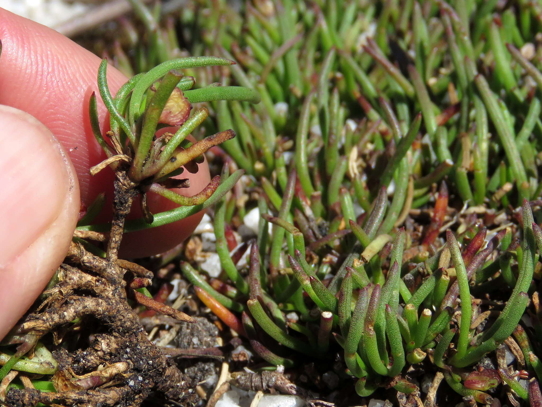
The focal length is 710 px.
Pick the farther one: the red-tinged leaf at (437, 216) or pixel (22, 179). The red-tinged leaf at (437, 216).
Between pixel (34, 165) and pixel (272, 73), which is at greater depth? Pixel (272, 73).
Quick one: depth of the plucked plant sprig? 64 mm.
